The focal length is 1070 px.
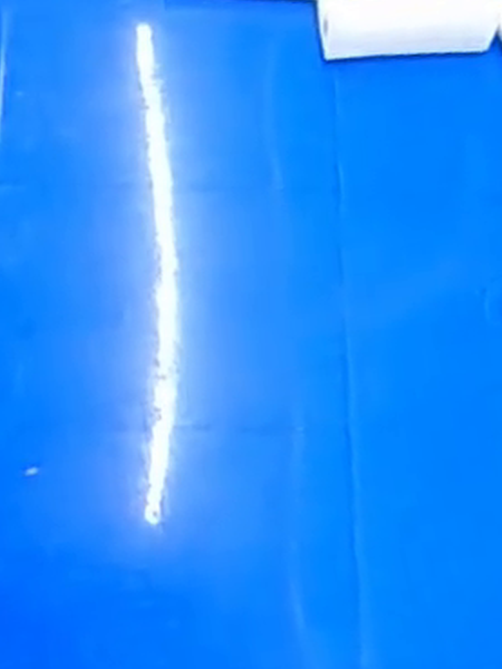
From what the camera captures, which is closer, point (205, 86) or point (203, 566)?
point (203, 566)

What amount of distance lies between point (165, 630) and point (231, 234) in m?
0.095

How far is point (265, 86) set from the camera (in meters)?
0.281

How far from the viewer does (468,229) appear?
276mm

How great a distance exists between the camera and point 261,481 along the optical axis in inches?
10.09

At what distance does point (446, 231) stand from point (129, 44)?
9.6 cm

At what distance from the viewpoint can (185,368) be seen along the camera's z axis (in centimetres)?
25.9

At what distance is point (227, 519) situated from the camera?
0.833 feet

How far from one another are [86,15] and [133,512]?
0.130 metres

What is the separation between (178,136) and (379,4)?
64 mm

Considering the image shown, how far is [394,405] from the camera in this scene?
264 millimetres

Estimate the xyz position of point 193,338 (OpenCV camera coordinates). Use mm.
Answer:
(-14, 1, 261)

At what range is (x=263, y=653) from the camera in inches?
9.78

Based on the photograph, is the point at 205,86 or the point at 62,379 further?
the point at 205,86

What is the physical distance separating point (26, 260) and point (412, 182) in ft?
0.332

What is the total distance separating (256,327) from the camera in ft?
0.867

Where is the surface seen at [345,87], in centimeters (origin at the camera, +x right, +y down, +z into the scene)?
(2.5, -6.6, 28.4)

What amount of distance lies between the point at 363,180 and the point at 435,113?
28 millimetres

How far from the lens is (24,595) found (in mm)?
244

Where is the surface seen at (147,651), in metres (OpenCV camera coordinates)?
(-0.023, 0.070, 0.245)
